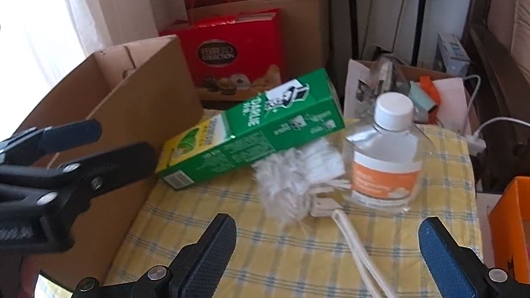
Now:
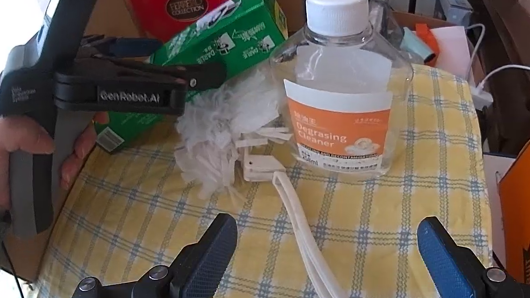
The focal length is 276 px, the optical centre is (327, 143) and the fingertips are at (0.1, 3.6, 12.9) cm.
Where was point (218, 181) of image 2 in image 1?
[295, 217]
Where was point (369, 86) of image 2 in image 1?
[406, 156]
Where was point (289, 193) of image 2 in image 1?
[346, 224]
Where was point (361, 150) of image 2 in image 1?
[398, 194]
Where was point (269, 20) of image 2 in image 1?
[334, 109]
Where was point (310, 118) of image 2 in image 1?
[368, 175]
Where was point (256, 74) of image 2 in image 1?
[320, 142]
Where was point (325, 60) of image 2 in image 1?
[383, 142]
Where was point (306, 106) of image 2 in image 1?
[367, 168]
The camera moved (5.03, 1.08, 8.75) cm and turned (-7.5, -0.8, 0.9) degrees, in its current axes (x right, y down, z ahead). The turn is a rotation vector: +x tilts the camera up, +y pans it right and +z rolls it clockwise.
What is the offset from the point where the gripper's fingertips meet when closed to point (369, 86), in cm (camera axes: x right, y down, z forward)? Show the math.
Match in image 1: (406, 156)
Lens distortion: too large to triangulate
Depth by eye ≈ 13.2 cm
Right of the camera = (x − centre x) × depth / focal length = (369 − 327) × 13.2 / 276 = 2.0 cm
Down from the camera = (y − centre y) × depth / focal length = (86 − 143) × 13.2 / 276 = -2.7 cm
Offset = (right, down, depth) − fingertips = (2.0, -2.7, 13.2) − (0.1, 3.6, 12.9) = (1.9, -6.3, 0.3) cm
Would the fingertips close on that exact spot? no
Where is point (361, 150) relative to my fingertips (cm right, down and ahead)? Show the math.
Match in image 1: (398, 194)
Lens distortion: too large to triangulate
Depth by eye ≈ 17.1 cm
Right of the camera = (x − centre x) × depth / focal length = (361 − 327) × 17.1 / 276 = 2.1 cm
Down from the camera = (y − centre y) × depth / focal length = (150 − 143) × 17.1 / 276 = 0.4 cm
Offset = (right, down, depth) − fingertips = (2.1, 0.4, 17.1) − (0.1, 3.6, 12.9) = (2.0, -3.2, 4.2) cm
Would the fingertips close on that exact spot? no
